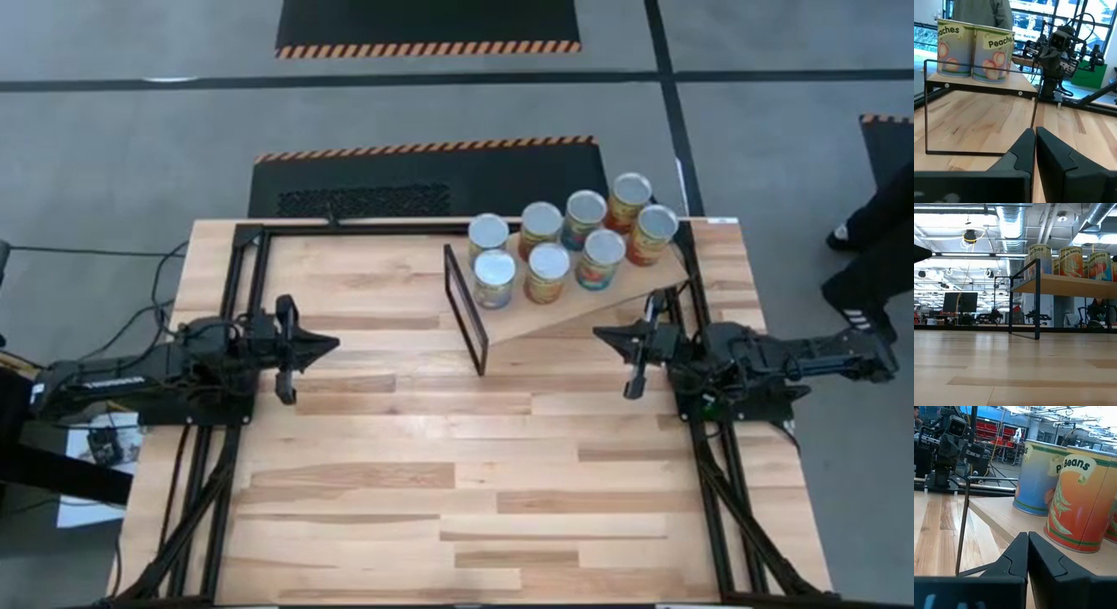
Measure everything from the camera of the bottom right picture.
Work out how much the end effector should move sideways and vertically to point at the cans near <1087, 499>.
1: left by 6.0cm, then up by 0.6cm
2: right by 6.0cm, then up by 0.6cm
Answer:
2
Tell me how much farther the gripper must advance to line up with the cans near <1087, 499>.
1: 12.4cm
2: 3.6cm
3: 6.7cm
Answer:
3
